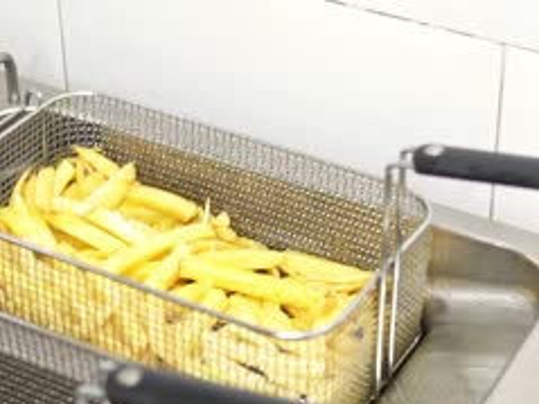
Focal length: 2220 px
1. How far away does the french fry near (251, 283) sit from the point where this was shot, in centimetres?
Approx. 128.1 centimetres
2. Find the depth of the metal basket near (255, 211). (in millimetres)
Approx. 1371 millimetres
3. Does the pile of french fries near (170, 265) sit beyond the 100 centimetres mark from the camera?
Yep
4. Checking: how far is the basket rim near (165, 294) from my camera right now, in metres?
Approx. 1.214 metres
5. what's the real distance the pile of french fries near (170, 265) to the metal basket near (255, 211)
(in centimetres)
Approx. 10.3 centimetres
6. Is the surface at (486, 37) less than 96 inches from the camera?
Yep
